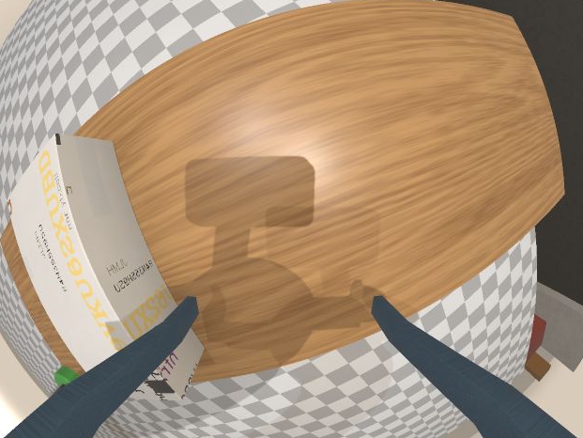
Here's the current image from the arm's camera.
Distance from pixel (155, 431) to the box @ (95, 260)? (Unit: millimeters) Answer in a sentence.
The estimated distance from pixel (155, 431) to the box @ (95, 260) is 286 mm.
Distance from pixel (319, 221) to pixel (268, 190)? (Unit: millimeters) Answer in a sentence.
The estimated distance from pixel (319, 221) to pixel (268, 190) is 31 mm.
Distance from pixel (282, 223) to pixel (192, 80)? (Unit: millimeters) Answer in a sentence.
The estimated distance from pixel (282, 223) to pixel (192, 80) is 95 mm.
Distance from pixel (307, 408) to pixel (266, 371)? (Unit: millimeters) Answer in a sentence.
The estimated distance from pixel (307, 408) to pixel (266, 371) is 63 mm.
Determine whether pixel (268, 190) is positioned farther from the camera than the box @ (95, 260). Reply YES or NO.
YES.
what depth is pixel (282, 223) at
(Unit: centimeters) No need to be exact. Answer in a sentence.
The distance between the lens and pixel (282, 223) is 12 cm.
